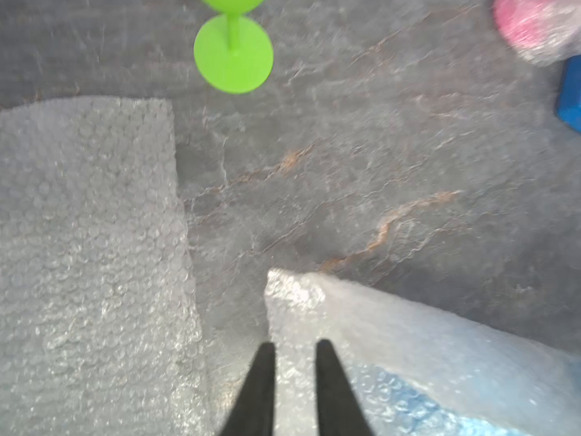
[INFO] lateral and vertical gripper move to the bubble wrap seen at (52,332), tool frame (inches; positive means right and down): -7.3, 3.6
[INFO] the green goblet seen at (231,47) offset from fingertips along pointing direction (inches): 9.0
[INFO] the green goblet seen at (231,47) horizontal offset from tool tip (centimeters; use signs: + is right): -5.4
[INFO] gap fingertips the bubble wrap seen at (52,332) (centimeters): 22.4
